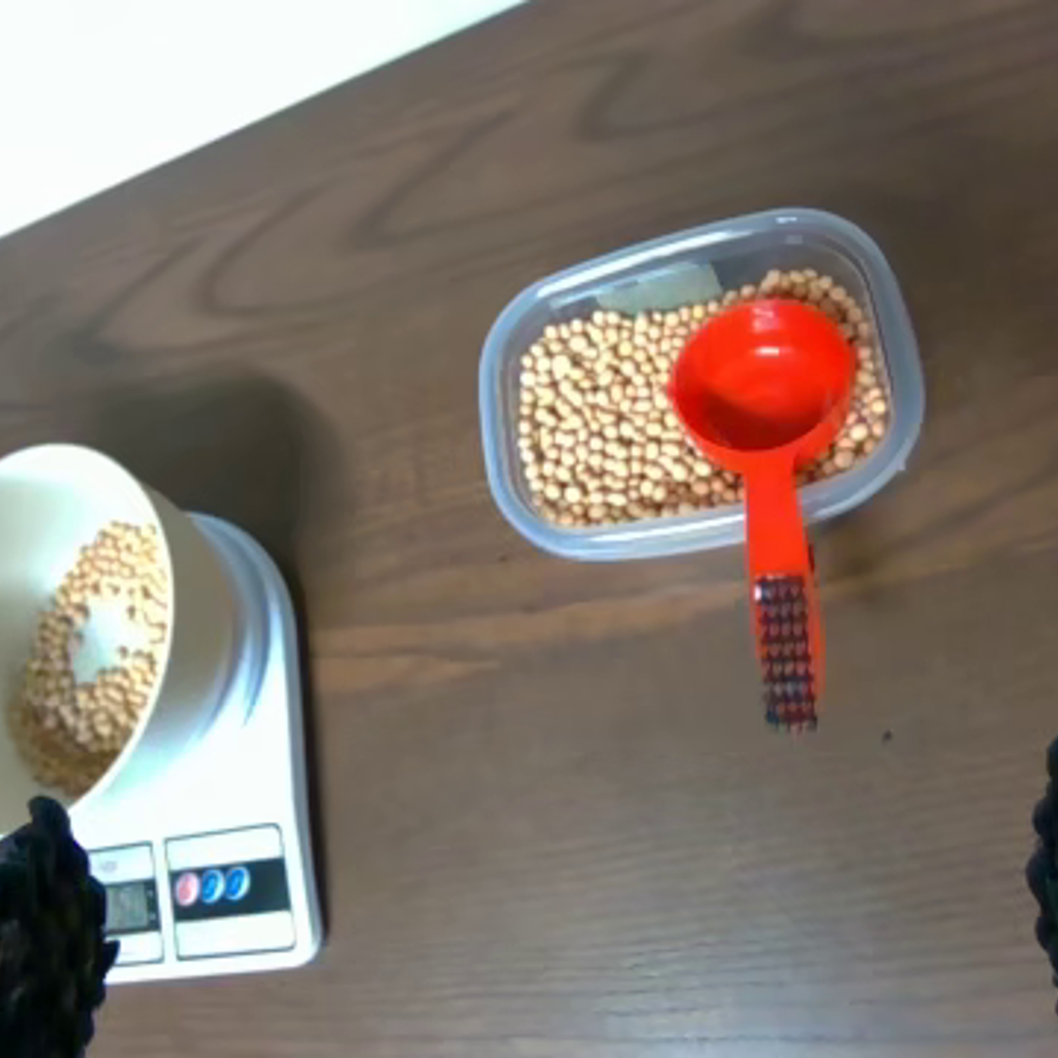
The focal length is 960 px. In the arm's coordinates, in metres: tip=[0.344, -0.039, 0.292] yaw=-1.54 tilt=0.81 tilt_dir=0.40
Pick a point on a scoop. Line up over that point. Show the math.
Scoop: at (762, 377)
Spot straight below the gripper: (817, 842)
Gap right in the picture ≈ -0.001 m
Gap up in the picture ≈ 0.165 m
Picture right, in the arm's axes = (cos(yaw), sin(yaw)) = (cos(-1.54), sin(-1.54)) = (0.031, -1.000)
Picture up, in the arm's axes = (-sin(yaw), cos(yaw)) = (1.000, 0.031)
Move = gap right · picture right + gap up · picture up = -0.001 · (0.031, -1.000) + 0.165 · (1.000, 0.031) = (0.165, 0.006) m
New position = tip + move = (0.344, -0.039) + (0.165, 0.006) = (0.509, -0.033) m
Distance to move = √(0.165² + 0.006²) = 0.165 m
Already lined up (within 0.02 m)? 0.165 ≥ 0.02, so no
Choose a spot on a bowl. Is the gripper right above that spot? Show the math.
Bowl: at (10, 530)
Spot straight below the gripper: (817, 842)
Gap right in the picture ≈ -0.356 m
Gap up in the picture ≈ 0.139 m
Picture right, in the arm's axes = (cos(yaw), sin(yaw)) = (cos(-1.54), sin(-1.54)) = (0.031, -1.000)
Picture up, in the arm's axes = (-sin(yaw), cos(yaw)) = (1.000, 0.031)
Move = gap right · picture right + gap up · picture up = -0.356 · (0.031, -1.000) + 0.139 · (1.000, 0.031) = (0.128, 0.360) m
New position = tip + move = (0.344, -0.039) + (0.128, 0.360) = (0.472, 0.321) m
Distance to move = √(0.128² + 0.360²) = 0.382 m
Lined up (within 0.02 m)? 0.382 ≥ 0.02, so no
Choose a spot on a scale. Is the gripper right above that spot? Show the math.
Scale: at (201, 853)
Spot straight below the gripper: (817, 842)
Gap right in the picture ≈ -0.275 m
Gap up in the picture ≈ -0.008 m
Picture right, in the arm's axes = (cos(yaw), sin(yaw)) = (cos(-1.54), sin(-1.54)) = (0.031, -1.000)
Picture up, in the arm's axes = (-sin(yaw), cos(yaw)) = (1.000, 0.031)
Move = gap right · picture right + gap up · picture up = -0.275 · (0.031, -1.000) + (-0.008) · (1.000, 0.031) = (-0.017, 0.275) m
New position = tip + move = (0.344, -0.039) + (-0.017, 0.275) = (0.327, 0.236) m
Distance to move = √((-0.017)² + 0.275²) = 0.276 m
Lined up (within 0.02 m)? 0.276 ≥ 0.02, so no
